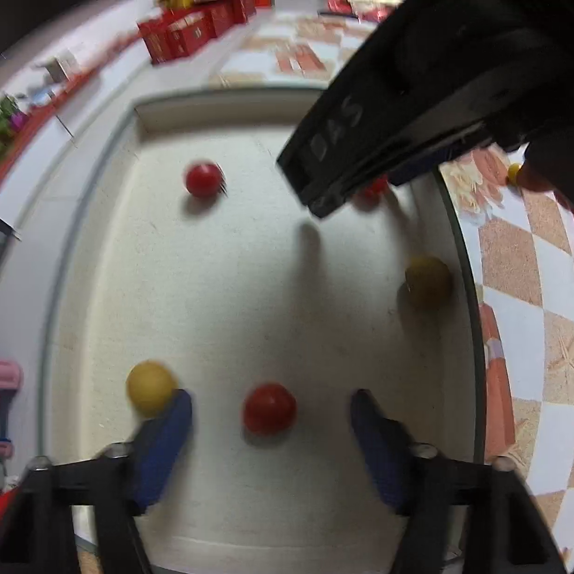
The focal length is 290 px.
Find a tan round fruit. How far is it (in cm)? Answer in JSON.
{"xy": [150, 383], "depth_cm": 11.7}
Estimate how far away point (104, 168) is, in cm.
15.2
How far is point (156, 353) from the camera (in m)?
0.138
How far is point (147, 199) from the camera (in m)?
0.165
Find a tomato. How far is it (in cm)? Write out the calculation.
Pixel: (269, 411)
Endpoints: (243, 409), (296, 409)
Apparent span = 296 − 243 = 53 px
Physical span ≈ 2.2 cm
Depth = focal length × physical span / apparent span = 290 × 2.2 / 53 = 12.0 cm
